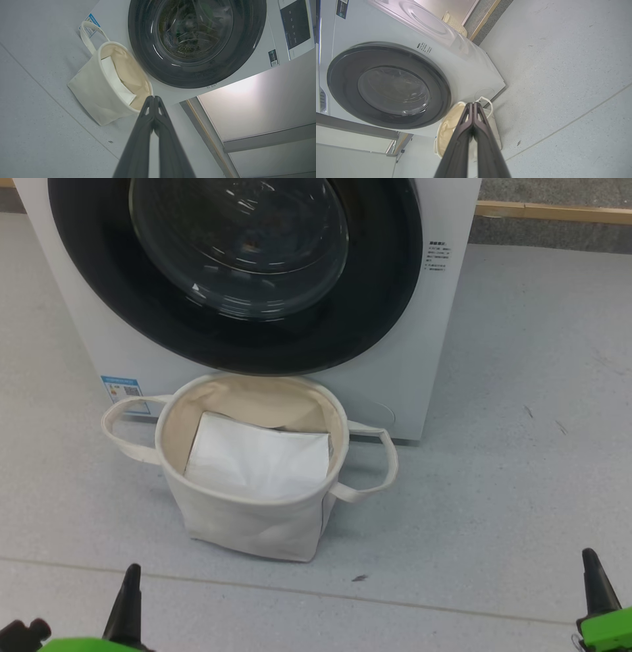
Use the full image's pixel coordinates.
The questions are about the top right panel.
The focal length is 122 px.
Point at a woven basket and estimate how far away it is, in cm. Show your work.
Pixel: (456, 23)
Edges: (444, 15), (466, 36)
Size in the image = sqrt((466 - 444)^2 + (36 - 15)^2) = 30 px
Physical size ≈ 25.1 cm
Distance = focal length * physical size / size in the image = 122 * 25.1 / 30 = 102.1 cm
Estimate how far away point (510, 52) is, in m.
0.766
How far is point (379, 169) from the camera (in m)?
1.789
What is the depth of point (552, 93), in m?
0.469
